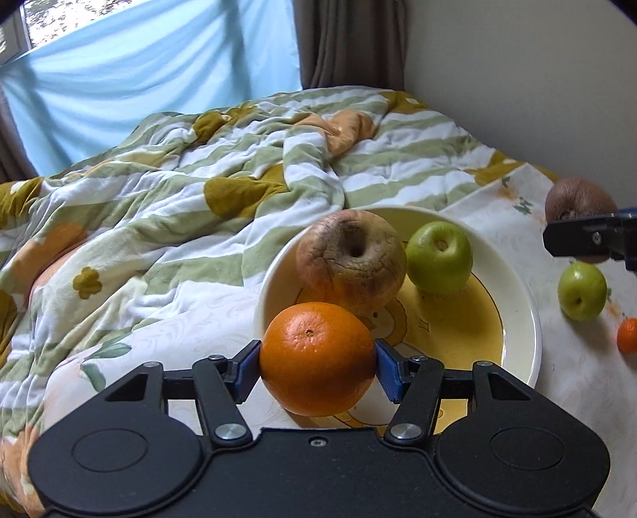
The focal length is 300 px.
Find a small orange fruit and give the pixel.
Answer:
[628,336]

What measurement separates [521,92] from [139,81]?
4.624ft

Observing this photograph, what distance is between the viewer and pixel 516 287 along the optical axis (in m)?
0.191

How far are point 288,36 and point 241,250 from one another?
1142 millimetres

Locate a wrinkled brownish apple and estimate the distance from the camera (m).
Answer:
[352,259], 0.175 m

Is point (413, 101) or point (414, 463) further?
point (413, 101)

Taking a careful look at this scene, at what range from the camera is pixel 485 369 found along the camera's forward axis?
0.289 feet

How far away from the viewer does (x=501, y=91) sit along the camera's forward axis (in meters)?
0.676

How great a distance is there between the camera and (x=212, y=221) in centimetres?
54.9

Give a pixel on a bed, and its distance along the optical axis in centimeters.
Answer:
(198, 207), 53.7 centimeters

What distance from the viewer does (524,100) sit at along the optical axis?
0.612m

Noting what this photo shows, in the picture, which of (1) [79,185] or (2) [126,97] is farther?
(2) [126,97]

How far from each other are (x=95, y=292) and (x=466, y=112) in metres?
1.227

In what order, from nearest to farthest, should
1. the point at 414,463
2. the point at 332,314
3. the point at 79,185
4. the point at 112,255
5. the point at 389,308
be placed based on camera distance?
the point at 414,463
the point at 332,314
the point at 389,308
the point at 112,255
the point at 79,185

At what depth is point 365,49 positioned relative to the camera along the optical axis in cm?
100.7

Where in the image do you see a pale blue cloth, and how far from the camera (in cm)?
(139, 80), 86.2 cm

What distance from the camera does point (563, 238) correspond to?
4.15 inches

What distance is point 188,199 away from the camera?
540 mm

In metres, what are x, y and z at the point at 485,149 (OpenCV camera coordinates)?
(0.450, -0.348, 0.656)

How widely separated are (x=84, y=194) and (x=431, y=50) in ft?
4.092

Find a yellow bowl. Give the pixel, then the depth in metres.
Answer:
[513, 318], 0.186 metres

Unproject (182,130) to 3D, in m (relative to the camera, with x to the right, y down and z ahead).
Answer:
(-0.429, -0.467, 0.787)

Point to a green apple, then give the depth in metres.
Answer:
(440,257), 0.187 metres
